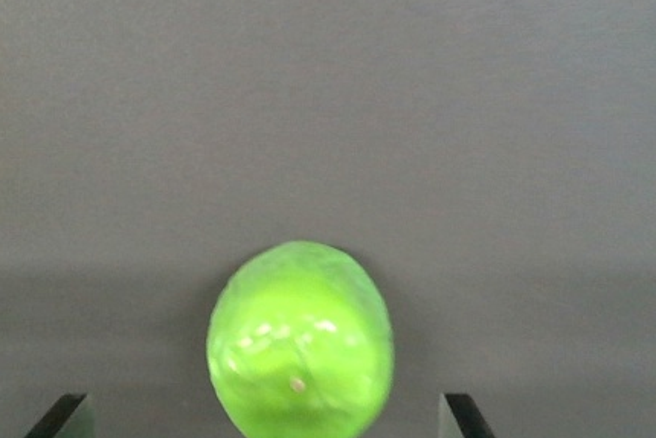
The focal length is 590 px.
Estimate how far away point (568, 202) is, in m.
0.259
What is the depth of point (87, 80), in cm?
25.5
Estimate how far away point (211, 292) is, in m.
0.270
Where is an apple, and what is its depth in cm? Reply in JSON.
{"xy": [301, 347], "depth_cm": 20.5}
